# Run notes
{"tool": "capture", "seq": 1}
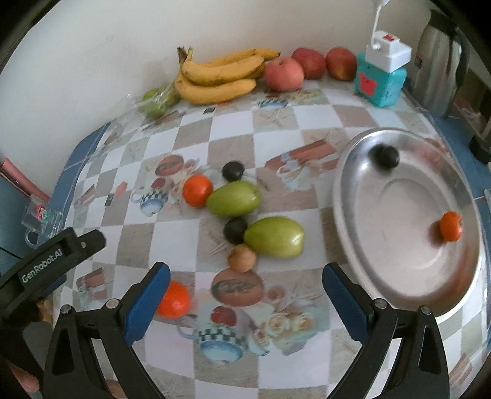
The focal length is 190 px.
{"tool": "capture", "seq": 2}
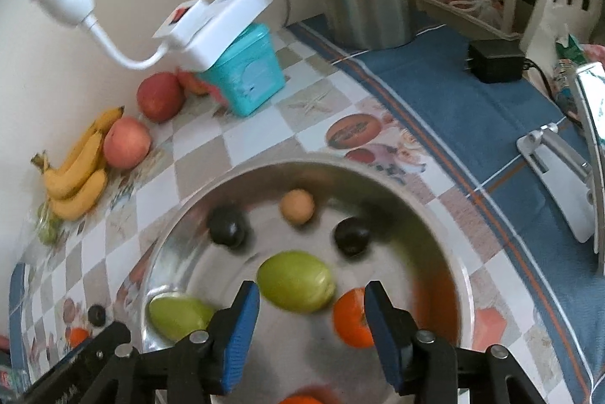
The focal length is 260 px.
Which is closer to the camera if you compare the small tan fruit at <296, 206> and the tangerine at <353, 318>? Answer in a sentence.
The tangerine is nearer.

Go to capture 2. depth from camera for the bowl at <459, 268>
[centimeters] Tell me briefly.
About 12.7 centimetres.

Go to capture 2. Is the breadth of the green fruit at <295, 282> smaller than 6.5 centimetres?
yes

